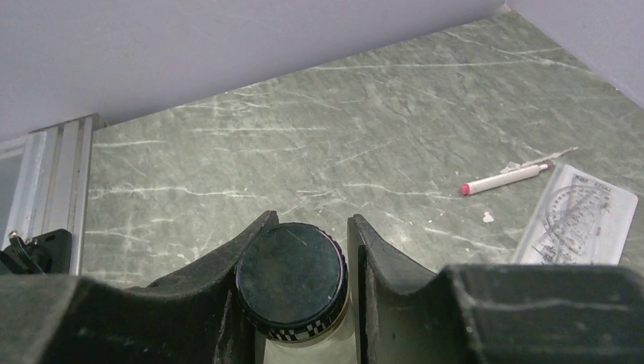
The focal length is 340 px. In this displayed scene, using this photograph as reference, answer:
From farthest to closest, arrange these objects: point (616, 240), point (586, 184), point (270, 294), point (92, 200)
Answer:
point (92, 200)
point (586, 184)
point (616, 240)
point (270, 294)

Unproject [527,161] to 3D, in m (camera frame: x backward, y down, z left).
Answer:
(-0.393, -0.024, -0.244)

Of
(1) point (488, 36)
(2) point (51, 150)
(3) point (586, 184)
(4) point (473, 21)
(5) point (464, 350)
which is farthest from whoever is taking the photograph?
(4) point (473, 21)

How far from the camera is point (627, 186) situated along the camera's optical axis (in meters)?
0.362

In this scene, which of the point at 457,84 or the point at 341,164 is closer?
the point at 341,164

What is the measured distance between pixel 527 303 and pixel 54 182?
0.548 m

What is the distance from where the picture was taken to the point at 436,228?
35.6 cm

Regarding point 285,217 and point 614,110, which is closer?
point 285,217

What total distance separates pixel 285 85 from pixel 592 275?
50.5cm

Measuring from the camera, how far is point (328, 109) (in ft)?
1.543

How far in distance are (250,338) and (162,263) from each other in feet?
1.016

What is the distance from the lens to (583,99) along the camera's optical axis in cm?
43.9

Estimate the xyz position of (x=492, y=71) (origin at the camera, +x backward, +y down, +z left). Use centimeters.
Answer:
(-48.5, -16.1, -24.8)

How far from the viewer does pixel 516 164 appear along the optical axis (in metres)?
0.392

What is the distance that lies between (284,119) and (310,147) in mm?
64

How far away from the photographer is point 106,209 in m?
0.410

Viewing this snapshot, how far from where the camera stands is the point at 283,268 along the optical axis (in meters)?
0.086

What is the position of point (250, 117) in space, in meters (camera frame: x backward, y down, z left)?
(-0.475, -0.091, 0.101)

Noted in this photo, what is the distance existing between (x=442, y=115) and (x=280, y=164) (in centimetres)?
22.4

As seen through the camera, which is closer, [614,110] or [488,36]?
[614,110]

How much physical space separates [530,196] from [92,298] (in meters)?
0.417

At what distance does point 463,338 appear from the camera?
34mm

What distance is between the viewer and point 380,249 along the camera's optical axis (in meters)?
0.098
